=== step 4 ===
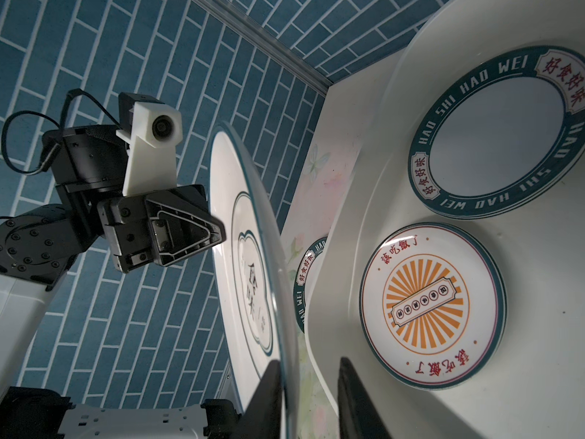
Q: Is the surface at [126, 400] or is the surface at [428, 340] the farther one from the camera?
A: The surface at [126, 400].
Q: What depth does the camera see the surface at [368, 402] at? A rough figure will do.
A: 68 mm.
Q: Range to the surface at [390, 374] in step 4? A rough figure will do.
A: 299 mm.
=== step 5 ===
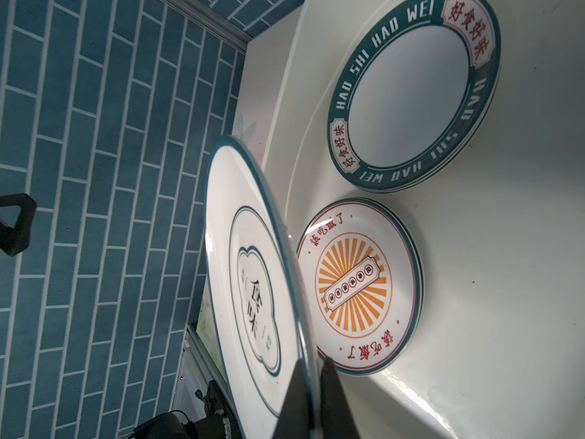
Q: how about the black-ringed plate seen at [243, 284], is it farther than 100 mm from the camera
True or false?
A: True.
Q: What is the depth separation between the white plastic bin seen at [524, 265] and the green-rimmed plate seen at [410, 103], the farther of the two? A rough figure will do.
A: 74 mm.
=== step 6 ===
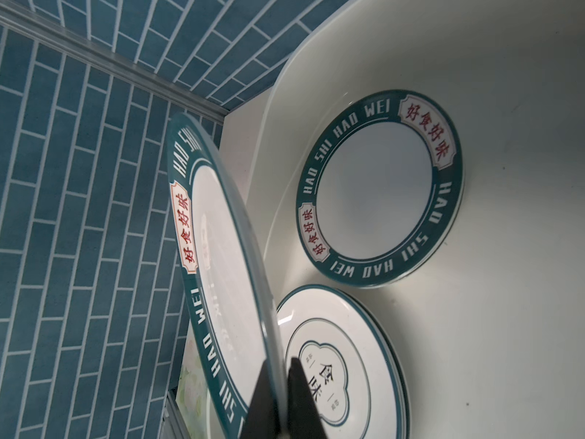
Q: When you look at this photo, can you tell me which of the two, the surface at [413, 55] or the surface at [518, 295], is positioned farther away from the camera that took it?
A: The surface at [413, 55].
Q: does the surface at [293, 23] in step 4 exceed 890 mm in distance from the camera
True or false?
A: False.
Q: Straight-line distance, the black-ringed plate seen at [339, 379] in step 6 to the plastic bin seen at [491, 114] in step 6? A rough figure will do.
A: 256 mm.
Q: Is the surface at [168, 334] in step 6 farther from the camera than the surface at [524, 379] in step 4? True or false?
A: True.
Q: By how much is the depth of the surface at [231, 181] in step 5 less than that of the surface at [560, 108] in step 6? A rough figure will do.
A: 30 mm.
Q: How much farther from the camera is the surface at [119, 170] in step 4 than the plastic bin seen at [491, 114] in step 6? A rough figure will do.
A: 55 mm.
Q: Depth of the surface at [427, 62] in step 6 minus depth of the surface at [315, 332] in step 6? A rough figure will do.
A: -44 mm.
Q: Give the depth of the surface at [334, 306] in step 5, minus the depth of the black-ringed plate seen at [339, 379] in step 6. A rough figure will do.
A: 43 mm.
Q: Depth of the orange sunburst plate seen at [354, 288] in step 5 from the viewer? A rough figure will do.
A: 271 mm.
